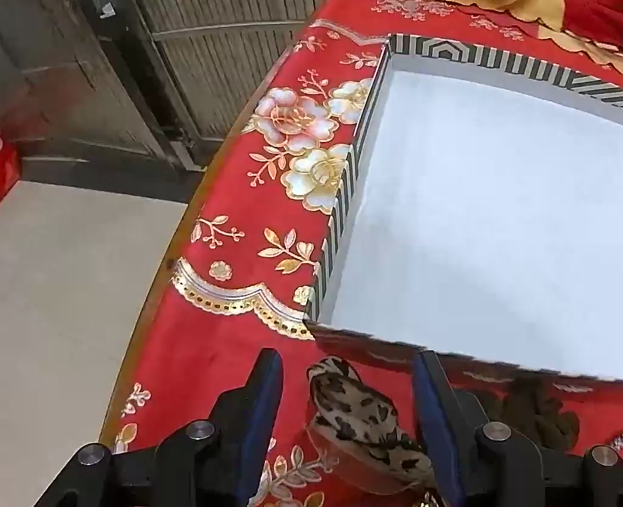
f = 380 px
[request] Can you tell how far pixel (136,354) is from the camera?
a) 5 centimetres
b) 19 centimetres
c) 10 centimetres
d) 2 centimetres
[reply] b)
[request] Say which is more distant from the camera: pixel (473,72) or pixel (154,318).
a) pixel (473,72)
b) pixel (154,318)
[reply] a)
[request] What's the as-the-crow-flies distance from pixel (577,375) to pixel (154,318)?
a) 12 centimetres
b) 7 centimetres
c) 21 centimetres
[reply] c)
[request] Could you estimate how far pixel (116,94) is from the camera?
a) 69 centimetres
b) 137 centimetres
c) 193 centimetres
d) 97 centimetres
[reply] d)
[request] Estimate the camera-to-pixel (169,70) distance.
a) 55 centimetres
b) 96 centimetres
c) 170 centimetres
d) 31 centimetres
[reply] b)
